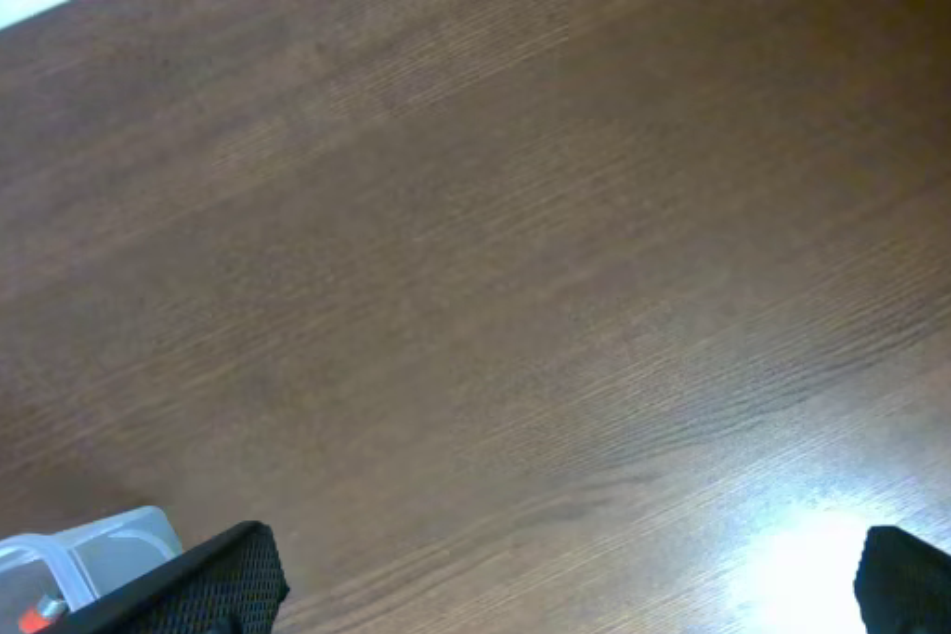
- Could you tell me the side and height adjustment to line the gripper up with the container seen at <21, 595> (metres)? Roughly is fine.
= left 0.32 and down 0.22
